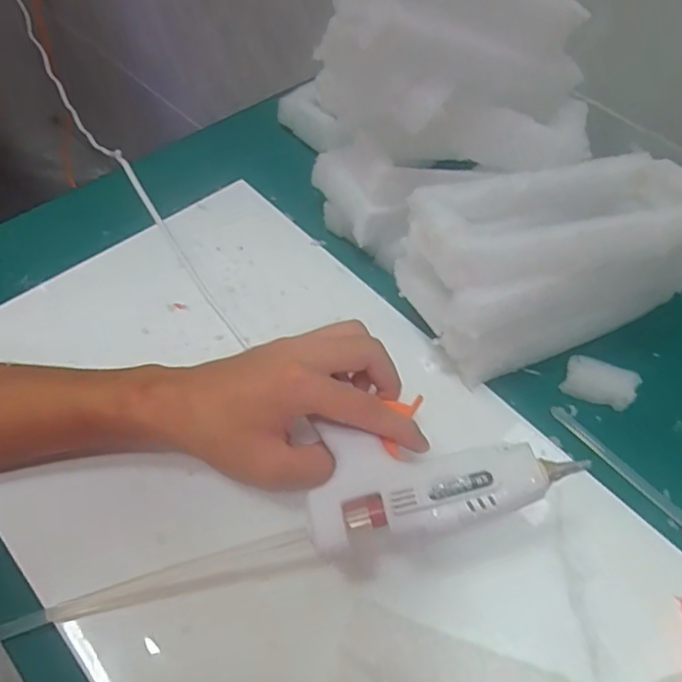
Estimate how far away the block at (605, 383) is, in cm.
41.3
